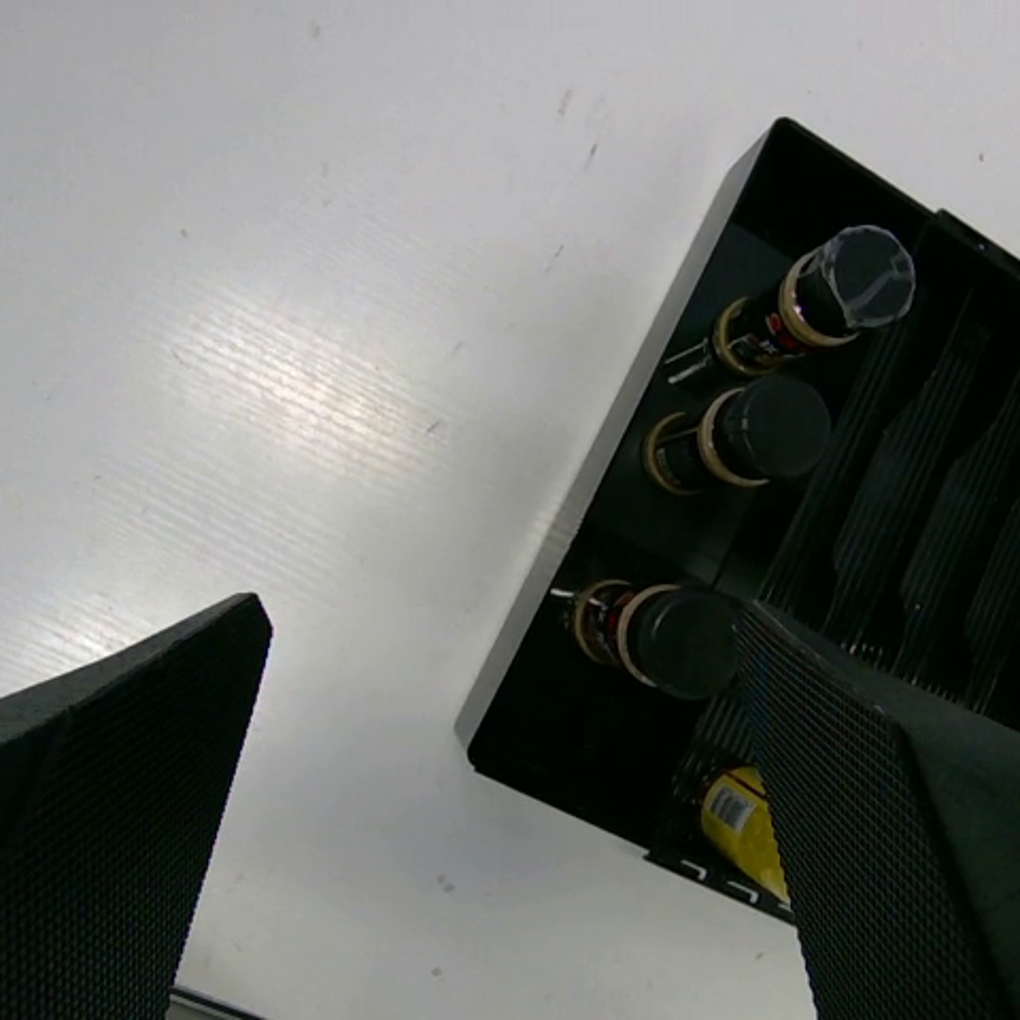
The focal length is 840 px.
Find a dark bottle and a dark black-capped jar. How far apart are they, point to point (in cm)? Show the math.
Dark bottle: pixel (761, 434), depth ~ 30.7 cm
Dark black-capped jar: pixel (664, 632), depth ~ 29.4 cm
Offset in the image plane ~ 8.1 cm
Depth offset = 30.7 - 29.4 = 1.3 cm
Total distance = sqrt(offset in the image plane**2 + depth offset**2) = sqrt(8.1**2 + 1.3**2) = 8.2 cm
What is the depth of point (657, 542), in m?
0.405
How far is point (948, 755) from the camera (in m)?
0.079
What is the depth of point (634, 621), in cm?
30.6
